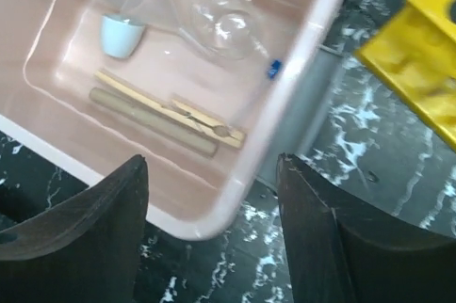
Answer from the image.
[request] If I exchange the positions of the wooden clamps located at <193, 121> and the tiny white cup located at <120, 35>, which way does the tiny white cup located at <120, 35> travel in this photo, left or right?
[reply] Right.
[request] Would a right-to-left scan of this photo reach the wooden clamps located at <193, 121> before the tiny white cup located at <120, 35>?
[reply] Yes.
